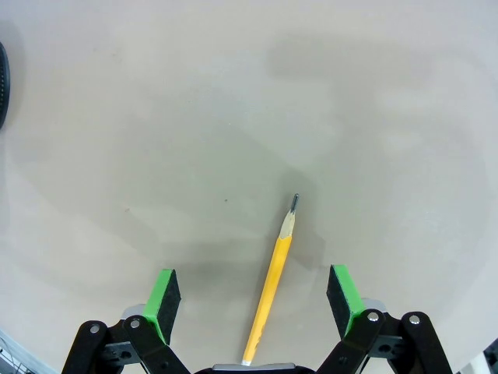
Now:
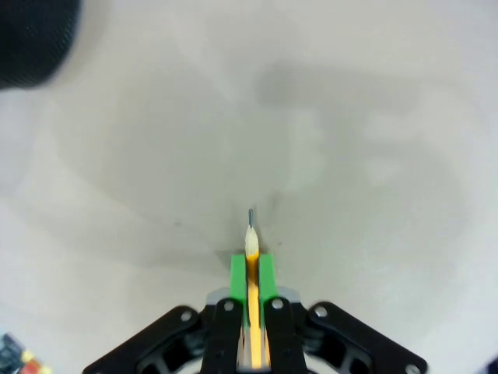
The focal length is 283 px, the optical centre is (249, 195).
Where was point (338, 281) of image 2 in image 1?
[311, 229]
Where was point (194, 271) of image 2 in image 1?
[161, 255]
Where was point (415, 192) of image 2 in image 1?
[356, 97]
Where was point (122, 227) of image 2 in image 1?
[88, 231]
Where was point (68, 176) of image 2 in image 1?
[36, 199]
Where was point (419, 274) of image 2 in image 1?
[410, 197]
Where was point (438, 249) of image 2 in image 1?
[422, 160]
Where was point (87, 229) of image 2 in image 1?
[65, 242]
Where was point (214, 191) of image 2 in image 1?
[143, 168]
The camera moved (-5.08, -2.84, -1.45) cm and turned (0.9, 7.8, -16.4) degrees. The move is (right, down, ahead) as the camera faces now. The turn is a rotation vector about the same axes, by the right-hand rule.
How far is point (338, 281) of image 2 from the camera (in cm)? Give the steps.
Match in image 1: (311, 229)
Lens distortion: too large to triangulate
Depth by eye: about 16.9 cm
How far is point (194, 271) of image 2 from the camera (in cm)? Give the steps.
Match in image 1: (161, 255)
Lens distortion: small
With the camera's turn undone = (161, 255) rotated by (-0.9, -7.8, 16.4) degrees = (102, 229)
Parallax in x = 102 - 194 = -92 px
Pixels from centre = 102 - 249 = -147 px
Depth = (focal length * move right - pixels from centre * move ahead) / parallax = (283 * (-5.08) - (-147) * (-1.45)) / (-92) = (-1437.64 - 213.15) / (-92) = -1650.79 / (-92) = 17.9 cm
